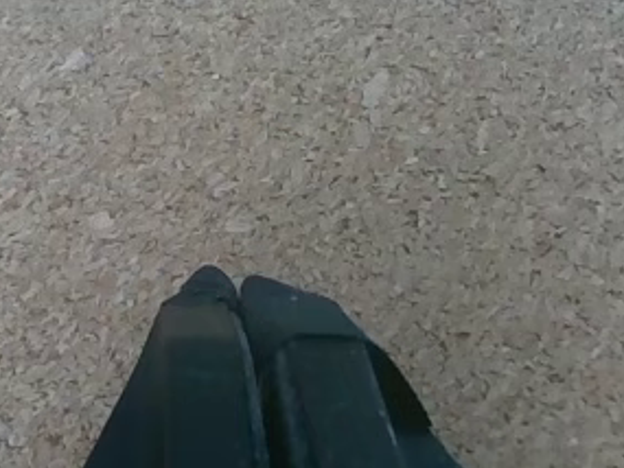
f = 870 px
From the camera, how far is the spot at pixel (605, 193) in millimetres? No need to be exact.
123 mm

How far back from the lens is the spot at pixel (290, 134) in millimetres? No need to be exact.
130 mm

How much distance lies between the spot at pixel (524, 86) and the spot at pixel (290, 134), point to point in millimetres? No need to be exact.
36 mm

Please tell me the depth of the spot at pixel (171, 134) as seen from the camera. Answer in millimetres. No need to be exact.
130 mm

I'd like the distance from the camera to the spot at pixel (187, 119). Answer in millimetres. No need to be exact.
132 mm

